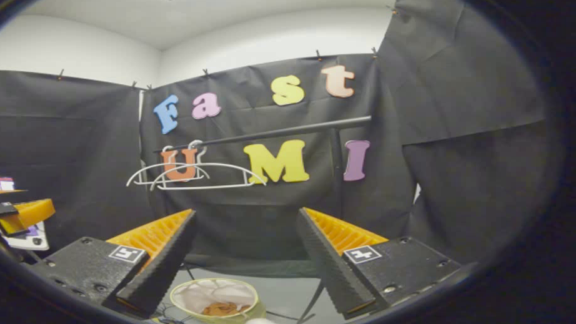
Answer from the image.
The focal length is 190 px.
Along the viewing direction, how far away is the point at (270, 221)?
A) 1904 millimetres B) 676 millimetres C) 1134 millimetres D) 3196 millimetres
C
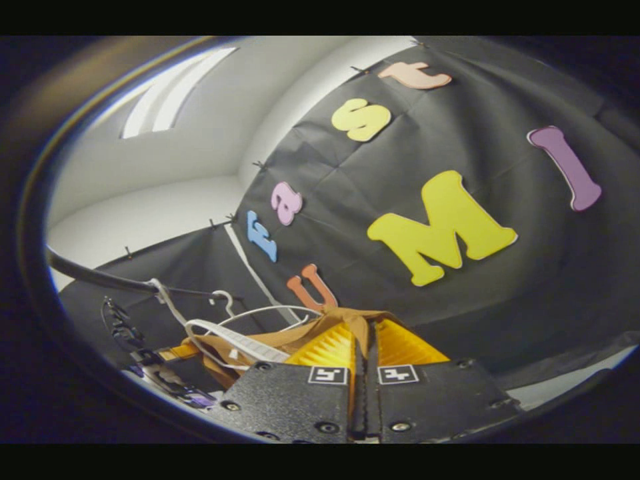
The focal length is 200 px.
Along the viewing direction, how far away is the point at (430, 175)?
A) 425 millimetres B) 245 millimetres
A
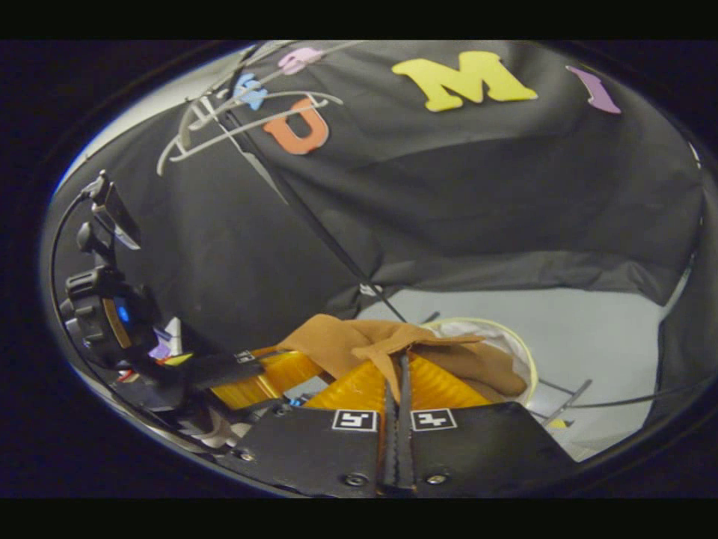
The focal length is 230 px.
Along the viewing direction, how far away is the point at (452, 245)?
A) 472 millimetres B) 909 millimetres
B
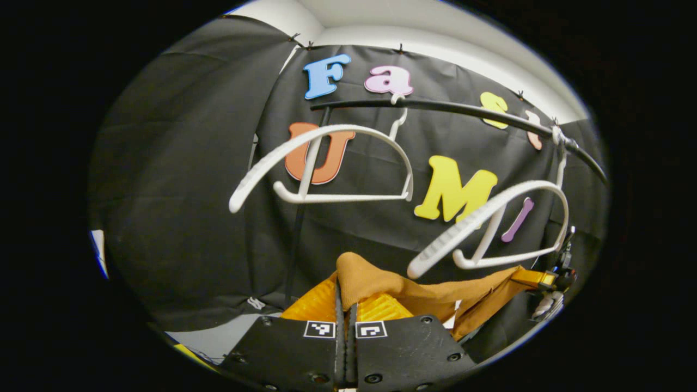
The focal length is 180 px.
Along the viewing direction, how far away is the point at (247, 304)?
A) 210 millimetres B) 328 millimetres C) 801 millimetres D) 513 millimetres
C
